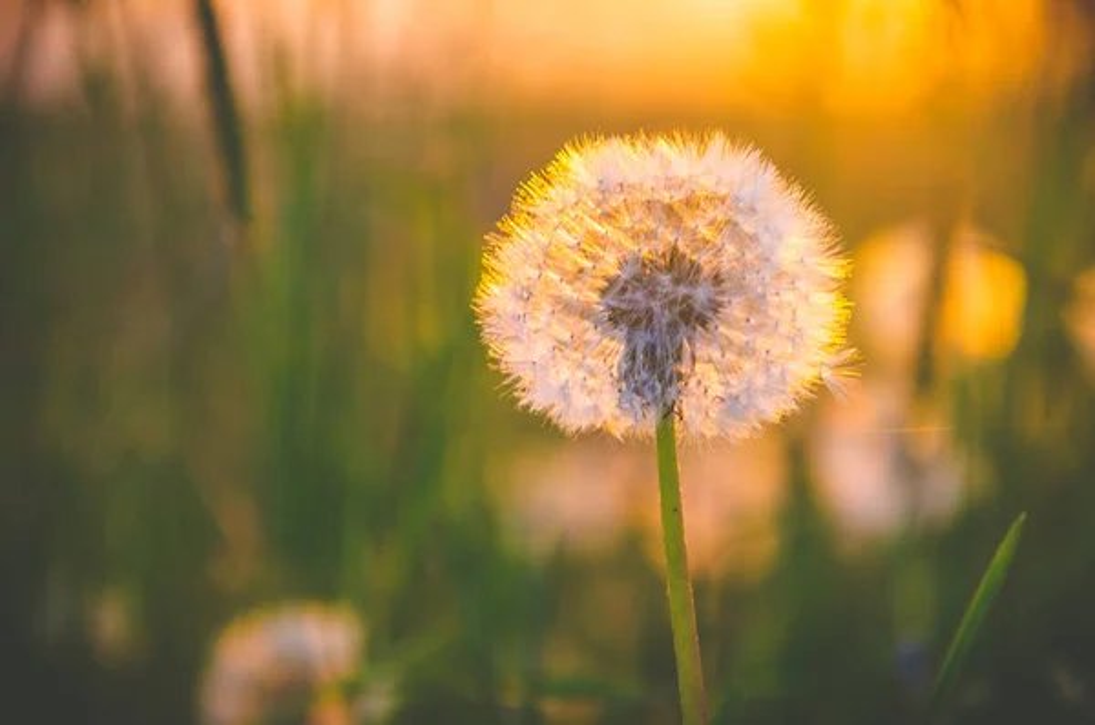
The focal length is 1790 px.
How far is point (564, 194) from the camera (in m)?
0.223
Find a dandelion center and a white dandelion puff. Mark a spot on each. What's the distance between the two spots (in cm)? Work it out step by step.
Dandelion center: pixel (659, 322), depth ≈ 21.4 cm
White dandelion puff: pixel (665, 287), depth ≈ 21.5 cm
Offset across the image ≈ 0.4 cm
Depth offset = 21.5 − 21.4 = 0.1 cm
Straight-line distance = √(offset across the image² + depth offset²) = √(0.4² + 0.1²) = 0.4 cm
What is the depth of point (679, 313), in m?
0.215
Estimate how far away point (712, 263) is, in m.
0.218
